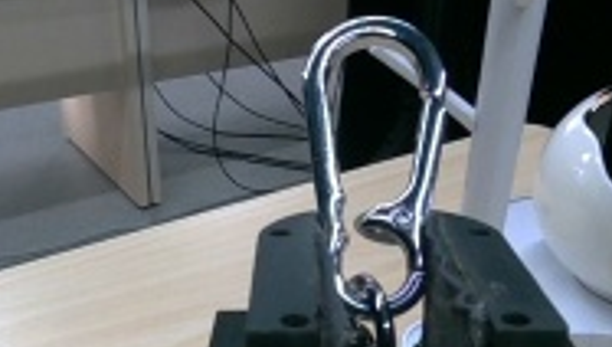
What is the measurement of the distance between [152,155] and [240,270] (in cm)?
147.9

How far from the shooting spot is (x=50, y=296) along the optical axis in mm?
404

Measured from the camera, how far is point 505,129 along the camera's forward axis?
0.293m

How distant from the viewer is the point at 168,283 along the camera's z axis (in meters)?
0.421

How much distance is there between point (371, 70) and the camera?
161.2 centimetres

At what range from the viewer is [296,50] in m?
1.939

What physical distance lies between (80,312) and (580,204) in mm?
274

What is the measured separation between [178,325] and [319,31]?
5.385 feet

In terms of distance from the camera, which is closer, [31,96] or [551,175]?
[551,175]

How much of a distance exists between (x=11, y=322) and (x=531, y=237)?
1.024ft

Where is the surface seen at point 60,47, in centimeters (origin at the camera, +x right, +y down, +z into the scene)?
(-54.5, -27.8, 161.3)

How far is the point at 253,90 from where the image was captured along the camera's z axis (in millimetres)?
2448

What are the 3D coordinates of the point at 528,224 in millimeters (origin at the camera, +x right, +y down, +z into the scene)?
(146, 34, 462)

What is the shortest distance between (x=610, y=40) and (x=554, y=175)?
77.0 cm

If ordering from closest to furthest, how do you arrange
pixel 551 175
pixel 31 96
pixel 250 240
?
pixel 551 175
pixel 250 240
pixel 31 96

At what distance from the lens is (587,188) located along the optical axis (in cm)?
35.5

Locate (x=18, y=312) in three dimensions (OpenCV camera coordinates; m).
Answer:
(-0.159, 0.077, 0.390)

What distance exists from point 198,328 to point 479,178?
0.174 metres

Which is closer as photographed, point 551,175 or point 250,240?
point 551,175

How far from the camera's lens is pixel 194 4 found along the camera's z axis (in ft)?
5.698

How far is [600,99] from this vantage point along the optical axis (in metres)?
0.387

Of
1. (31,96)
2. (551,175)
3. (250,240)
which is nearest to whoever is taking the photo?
(551,175)
